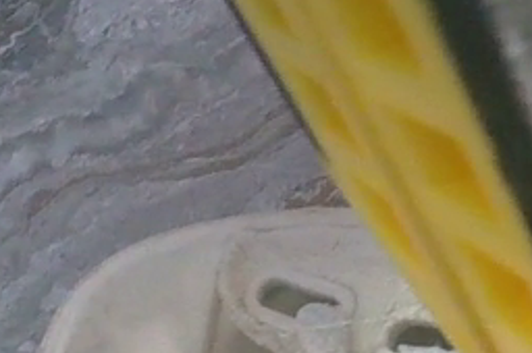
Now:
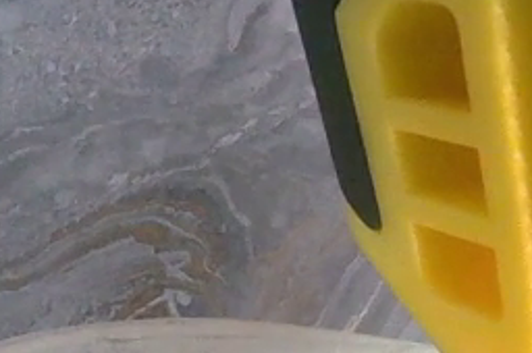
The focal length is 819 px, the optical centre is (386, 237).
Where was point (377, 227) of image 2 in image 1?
moved
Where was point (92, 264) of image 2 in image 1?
[300, 142]
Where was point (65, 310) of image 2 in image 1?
[276, 187]
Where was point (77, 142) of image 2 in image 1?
hidden
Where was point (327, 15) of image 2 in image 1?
moved
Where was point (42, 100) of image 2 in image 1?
out of view
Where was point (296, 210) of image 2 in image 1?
hidden
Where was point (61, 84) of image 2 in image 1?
out of view
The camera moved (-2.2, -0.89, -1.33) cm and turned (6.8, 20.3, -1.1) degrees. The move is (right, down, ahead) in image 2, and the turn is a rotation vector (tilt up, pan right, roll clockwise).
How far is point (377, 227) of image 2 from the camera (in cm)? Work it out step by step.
Match in image 1: it moved, so can't triangulate
Depth by eye ~ 9.2 cm
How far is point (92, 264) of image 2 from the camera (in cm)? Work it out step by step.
Match in image 1: (300, 142)
Lens distortion: small
Without the rotation = (300, 142) rotated by (-6.8, -20.3, 1.1) degrees = (-16, 231)
Shift in x = -16 - 92 = -108 px
Pixels from centre = -16 - 386 = -402 px
Depth = (focal length * move right - pixels from centre * move ahead) / shift = (819 * (-2.2) - (-402) * (-1.33)) / (-108) = (-1801.8 - 534.66) / (-108) = -2336.46 / (-108) = 21.6 cm
